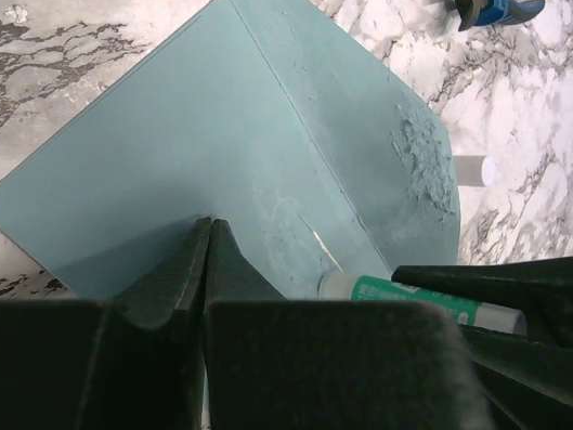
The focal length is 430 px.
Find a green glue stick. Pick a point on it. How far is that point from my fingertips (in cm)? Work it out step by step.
Where the fingertips would meet: at (210, 229), depth ≈ 14.9 cm
Green glue stick: at (338, 286), depth ≈ 18.7 cm
Ahead = object depth - fingertip depth = 18.7 - 14.9 = 3.8 cm
Right of the fingertips ≈ 5.5 cm
Down from the fingertips ≈ 3.0 cm
Straight-line distance = √(ahead² + right² + down²) = √(3.8² + 5.5² + 3.0²) = 7.3 cm
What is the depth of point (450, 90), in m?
0.27
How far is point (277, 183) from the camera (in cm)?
17.3
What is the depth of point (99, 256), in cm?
12.9
